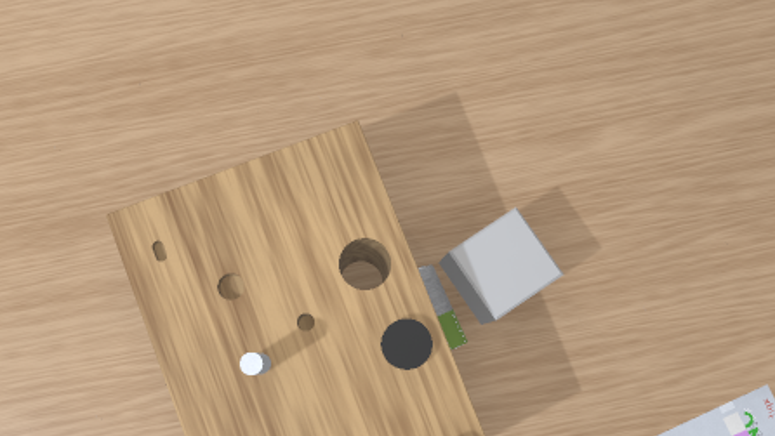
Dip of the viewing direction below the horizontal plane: 78 deg
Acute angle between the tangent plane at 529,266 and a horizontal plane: 0 deg
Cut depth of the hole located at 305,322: 17 mm
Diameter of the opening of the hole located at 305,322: 9 mm
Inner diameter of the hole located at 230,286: 13 mm
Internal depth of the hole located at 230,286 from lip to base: 7 mm
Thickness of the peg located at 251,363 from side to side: 10 mm
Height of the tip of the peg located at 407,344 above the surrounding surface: 6 mm
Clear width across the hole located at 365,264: 26 mm
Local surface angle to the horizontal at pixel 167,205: 0 deg
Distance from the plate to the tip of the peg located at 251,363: 35 mm
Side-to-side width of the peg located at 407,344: 24 mm
